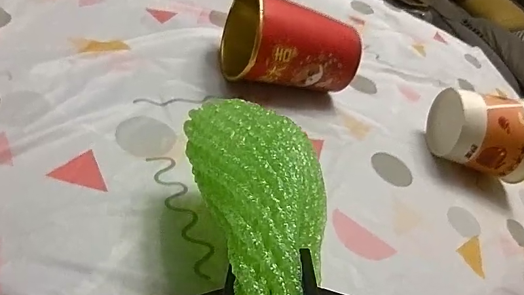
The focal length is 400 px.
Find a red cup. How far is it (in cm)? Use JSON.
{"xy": [277, 42], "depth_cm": 22.7}
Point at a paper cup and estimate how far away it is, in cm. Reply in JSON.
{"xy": [488, 134], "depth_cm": 25.0}
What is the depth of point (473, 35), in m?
1.774
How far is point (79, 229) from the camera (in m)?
0.148
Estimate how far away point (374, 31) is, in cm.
43.4
